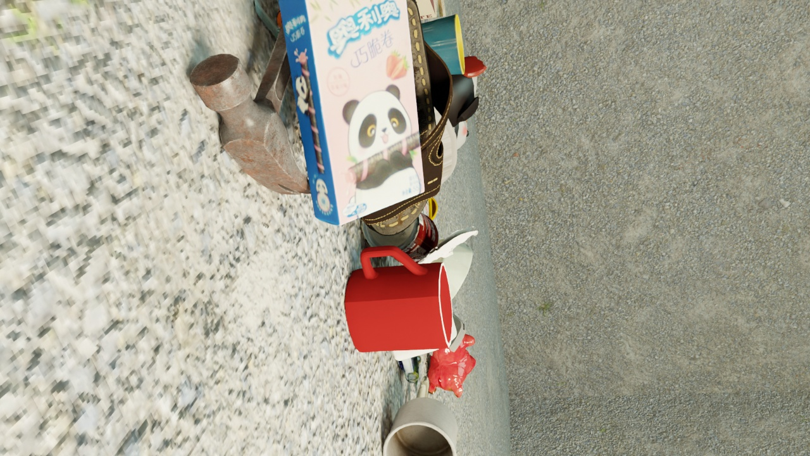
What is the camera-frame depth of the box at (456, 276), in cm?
71.2
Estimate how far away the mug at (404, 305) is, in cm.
60.4
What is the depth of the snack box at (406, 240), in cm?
71.2
